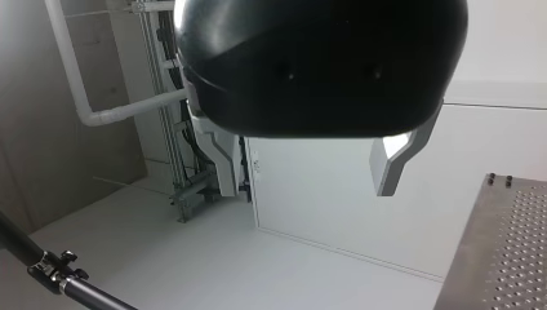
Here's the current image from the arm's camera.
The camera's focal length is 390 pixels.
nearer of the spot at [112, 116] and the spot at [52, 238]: The spot at [112, 116]
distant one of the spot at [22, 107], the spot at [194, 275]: The spot at [22, 107]
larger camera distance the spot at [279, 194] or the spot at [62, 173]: The spot at [62, 173]
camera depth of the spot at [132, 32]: 238 centimeters
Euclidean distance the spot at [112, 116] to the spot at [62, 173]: 90 centimeters
